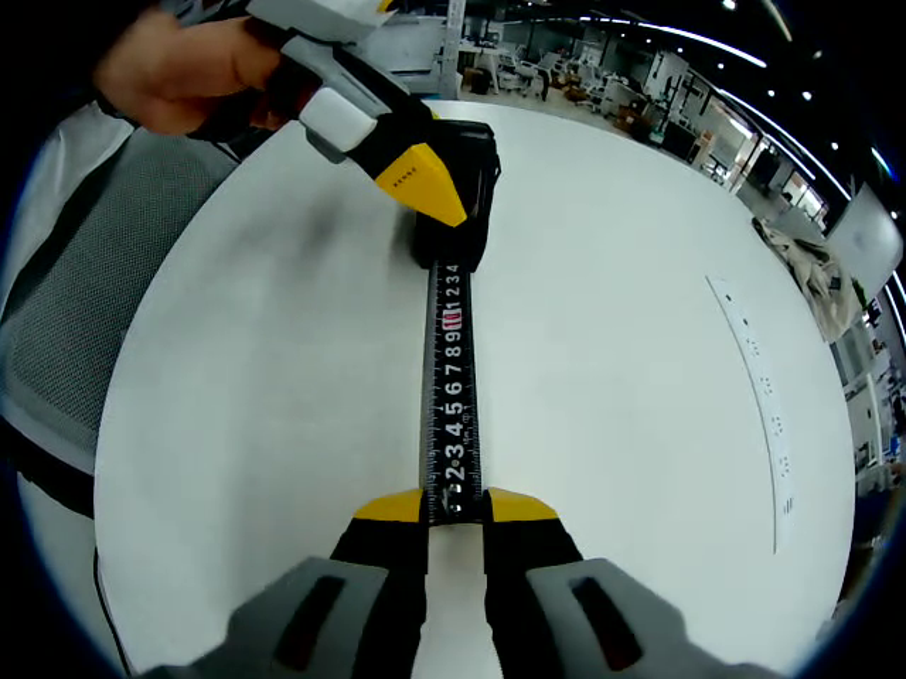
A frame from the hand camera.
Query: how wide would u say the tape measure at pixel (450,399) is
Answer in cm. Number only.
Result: 2.2
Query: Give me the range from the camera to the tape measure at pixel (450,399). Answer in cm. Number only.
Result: 13.1
